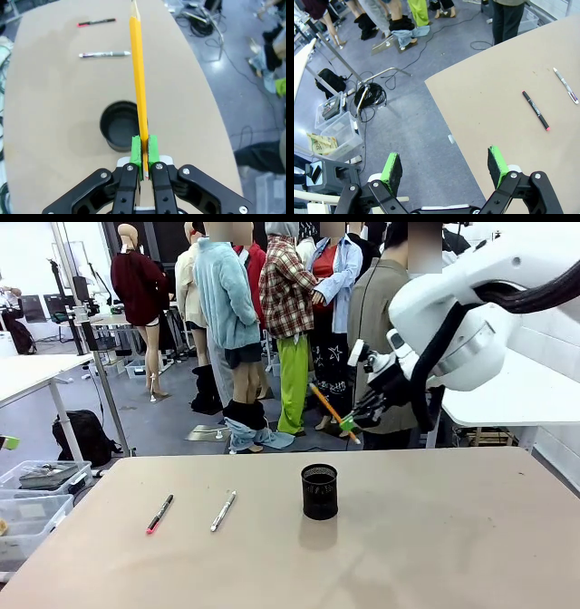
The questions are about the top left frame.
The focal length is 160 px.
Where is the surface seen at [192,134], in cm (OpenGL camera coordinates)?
(11.9, -5.9, -37.9)

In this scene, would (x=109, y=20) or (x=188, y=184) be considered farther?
(x=109, y=20)

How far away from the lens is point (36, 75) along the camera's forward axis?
0.381 m

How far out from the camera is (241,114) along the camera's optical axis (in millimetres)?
1454

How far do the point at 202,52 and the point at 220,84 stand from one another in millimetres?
426

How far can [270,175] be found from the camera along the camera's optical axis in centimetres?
117.4

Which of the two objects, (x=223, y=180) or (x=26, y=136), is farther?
(x=223, y=180)

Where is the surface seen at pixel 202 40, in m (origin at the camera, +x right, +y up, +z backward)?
(0.709, 0.835, -1.725)

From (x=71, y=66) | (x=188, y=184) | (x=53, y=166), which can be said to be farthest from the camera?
(x=71, y=66)

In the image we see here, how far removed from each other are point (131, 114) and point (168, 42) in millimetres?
291

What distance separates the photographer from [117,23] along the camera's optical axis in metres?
0.478

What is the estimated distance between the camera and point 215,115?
1.329 ft

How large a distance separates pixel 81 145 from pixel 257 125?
175.6 cm

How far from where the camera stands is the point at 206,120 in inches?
15.60

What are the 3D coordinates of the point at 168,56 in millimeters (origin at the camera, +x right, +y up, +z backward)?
(74, 159, -453)

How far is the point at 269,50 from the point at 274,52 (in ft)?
0.191

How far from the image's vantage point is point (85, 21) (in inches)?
18.01

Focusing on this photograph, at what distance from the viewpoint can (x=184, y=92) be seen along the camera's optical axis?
0.416 metres

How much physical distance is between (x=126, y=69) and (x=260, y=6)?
14.493 feet

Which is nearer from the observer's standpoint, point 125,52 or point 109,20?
point 125,52

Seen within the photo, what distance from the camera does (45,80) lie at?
14.95 inches

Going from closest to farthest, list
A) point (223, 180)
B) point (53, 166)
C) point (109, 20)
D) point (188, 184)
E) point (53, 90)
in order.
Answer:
point (188, 184) < point (53, 166) < point (223, 180) < point (53, 90) < point (109, 20)

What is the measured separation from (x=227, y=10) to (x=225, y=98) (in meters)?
1.817
